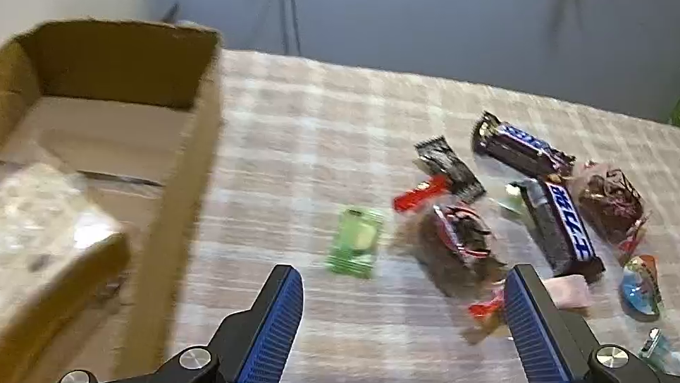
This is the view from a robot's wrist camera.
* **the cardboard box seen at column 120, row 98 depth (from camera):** 26 cm.
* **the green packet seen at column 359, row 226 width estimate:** 2 cm.
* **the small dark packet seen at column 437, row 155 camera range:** 29 cm.
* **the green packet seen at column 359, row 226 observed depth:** 24 cm.
